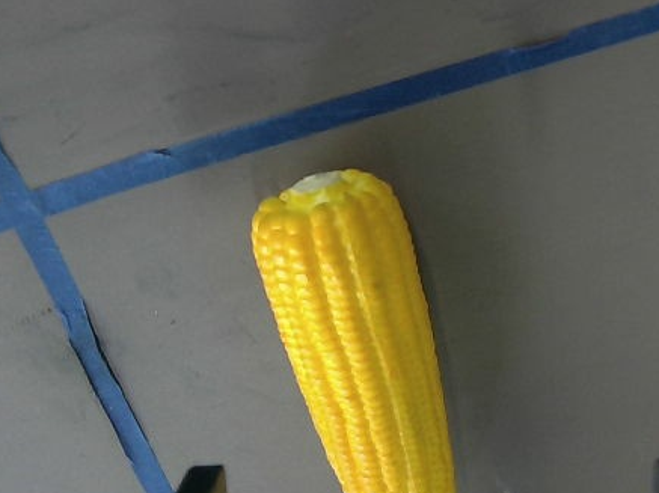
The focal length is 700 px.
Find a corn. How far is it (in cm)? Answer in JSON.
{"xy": [334, 244], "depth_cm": 21.1}
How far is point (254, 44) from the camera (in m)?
0.229
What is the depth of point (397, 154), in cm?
25.1
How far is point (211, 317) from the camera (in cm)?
26.1
